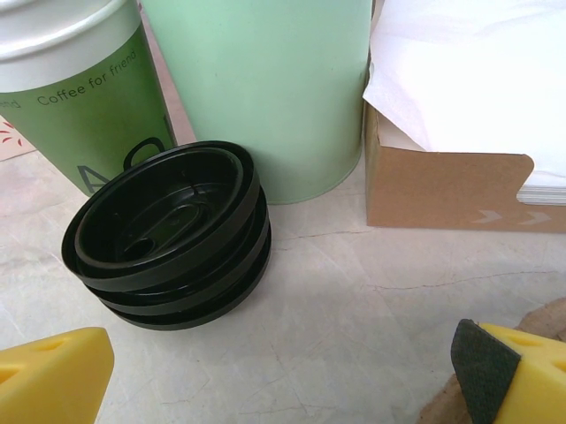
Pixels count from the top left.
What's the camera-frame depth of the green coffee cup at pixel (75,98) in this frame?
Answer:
I'd say 15.0 centimetres.
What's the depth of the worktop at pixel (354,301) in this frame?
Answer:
I'd say 16.6 centimetres.
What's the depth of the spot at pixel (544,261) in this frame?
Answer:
I'd say 16.6 centimetres.
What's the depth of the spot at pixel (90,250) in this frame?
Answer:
I'd say 15.3 centimetres.
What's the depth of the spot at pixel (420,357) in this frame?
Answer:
I'd say 14.7 centimetres.
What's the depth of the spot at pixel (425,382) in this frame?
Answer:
I'd say 14.1 centimetres.
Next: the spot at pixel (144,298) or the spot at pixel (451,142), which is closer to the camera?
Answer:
I'd say the spot at pixel (144,298).
